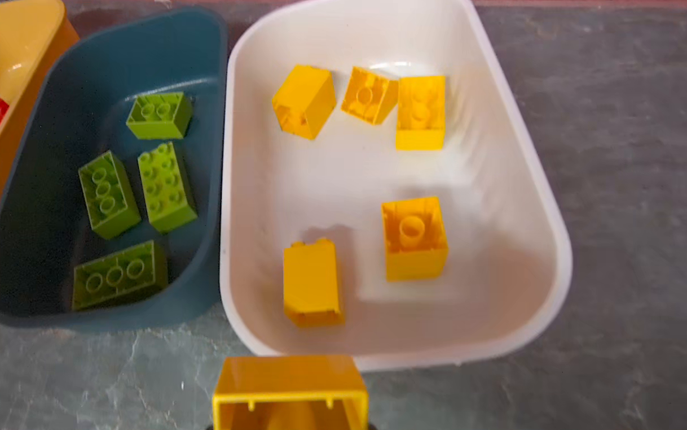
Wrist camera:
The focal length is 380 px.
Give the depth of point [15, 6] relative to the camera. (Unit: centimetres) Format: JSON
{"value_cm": 35.5}

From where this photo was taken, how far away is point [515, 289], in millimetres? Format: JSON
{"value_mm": 212}

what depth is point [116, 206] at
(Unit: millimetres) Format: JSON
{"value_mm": 273}

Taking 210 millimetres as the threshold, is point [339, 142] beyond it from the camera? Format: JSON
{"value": true}

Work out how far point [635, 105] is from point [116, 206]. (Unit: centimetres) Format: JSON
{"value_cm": 37.4}

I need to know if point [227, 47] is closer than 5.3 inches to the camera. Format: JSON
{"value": false}

